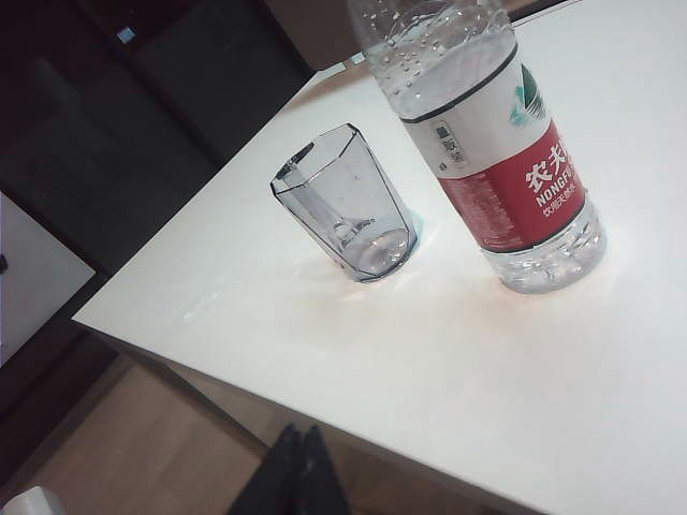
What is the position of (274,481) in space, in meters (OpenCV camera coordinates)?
(-0.013, 0.038, 0.083)

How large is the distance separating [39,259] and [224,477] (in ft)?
5.00

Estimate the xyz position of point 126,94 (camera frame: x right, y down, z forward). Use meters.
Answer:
(-1.126, -0.812, 2.473)

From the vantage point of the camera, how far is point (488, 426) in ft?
0.78

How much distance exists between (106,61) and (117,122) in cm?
29.4

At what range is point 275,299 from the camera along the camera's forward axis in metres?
0.46

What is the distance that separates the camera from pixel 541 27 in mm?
565

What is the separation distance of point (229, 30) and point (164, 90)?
565 millimetres

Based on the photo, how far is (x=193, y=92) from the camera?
2690mm

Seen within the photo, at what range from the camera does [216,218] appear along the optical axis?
2.624 feet

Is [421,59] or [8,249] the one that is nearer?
[421,59]

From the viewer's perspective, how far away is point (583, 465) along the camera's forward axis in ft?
0.65

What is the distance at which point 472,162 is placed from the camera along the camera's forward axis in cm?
23.0

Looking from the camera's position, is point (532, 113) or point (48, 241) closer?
point (532, 113)

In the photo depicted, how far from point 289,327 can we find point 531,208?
23.7cm

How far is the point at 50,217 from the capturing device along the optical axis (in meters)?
2.26

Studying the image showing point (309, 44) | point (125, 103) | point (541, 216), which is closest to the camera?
point (541, 216)

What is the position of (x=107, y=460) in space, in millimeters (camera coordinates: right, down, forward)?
(-829, 703, 1683)

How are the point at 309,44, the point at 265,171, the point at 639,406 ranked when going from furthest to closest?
the point at 309,44 → the point at 265,171 → the point at 639,406

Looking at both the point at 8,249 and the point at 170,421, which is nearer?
the point at 170,421

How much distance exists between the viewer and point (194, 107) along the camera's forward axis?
2691 millimetres

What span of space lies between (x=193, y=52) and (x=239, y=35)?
33.0 centimetres

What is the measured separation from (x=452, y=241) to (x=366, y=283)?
0.08 metres
